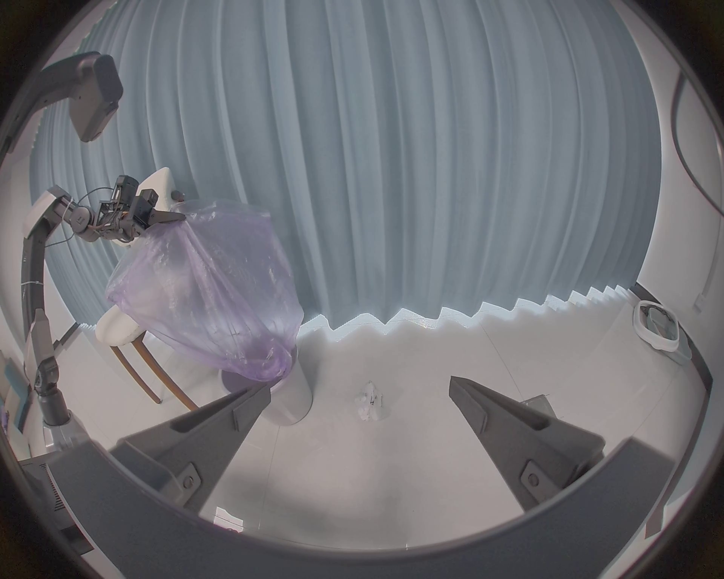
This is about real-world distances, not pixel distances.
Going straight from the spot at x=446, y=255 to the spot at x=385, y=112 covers 51.9 centimetres.
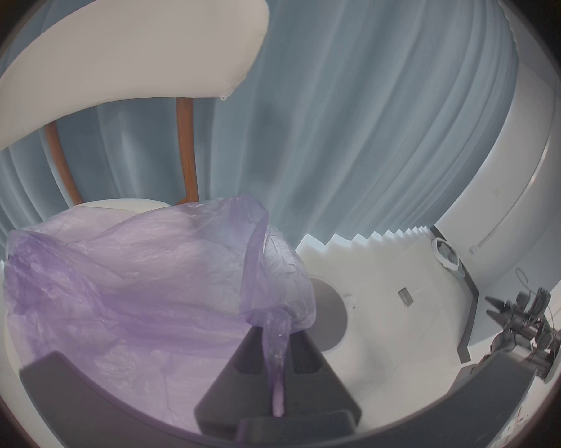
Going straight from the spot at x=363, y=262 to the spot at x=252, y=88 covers 102.2 centimetres.
